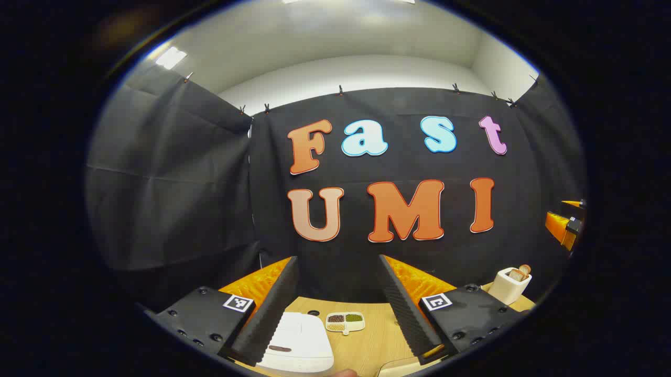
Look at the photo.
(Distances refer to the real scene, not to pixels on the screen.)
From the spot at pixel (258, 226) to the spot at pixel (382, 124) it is 104.4 centimeters.
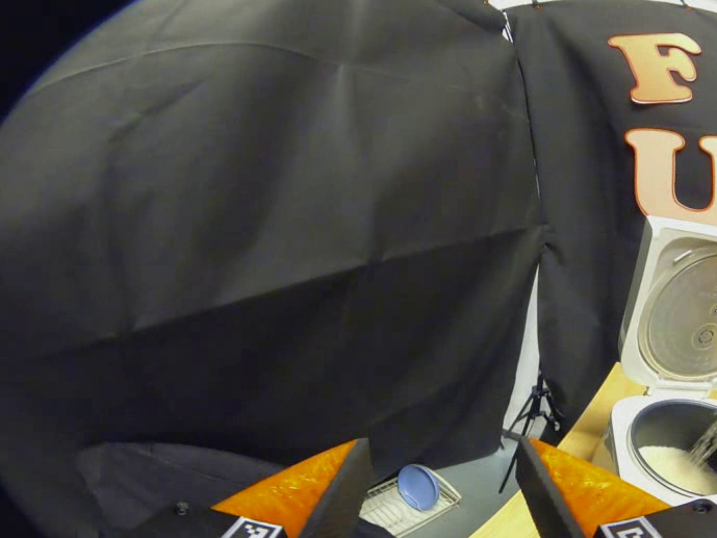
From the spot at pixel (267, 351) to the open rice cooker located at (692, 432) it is 63.7 centimeters.
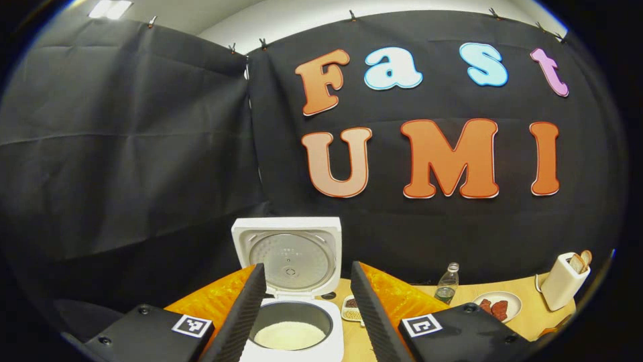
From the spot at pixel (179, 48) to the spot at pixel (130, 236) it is 95.7 centimeters.
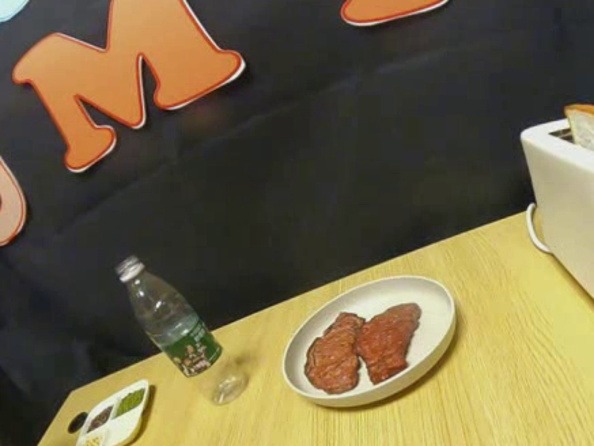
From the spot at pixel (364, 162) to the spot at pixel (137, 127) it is 36.6 centimeters.
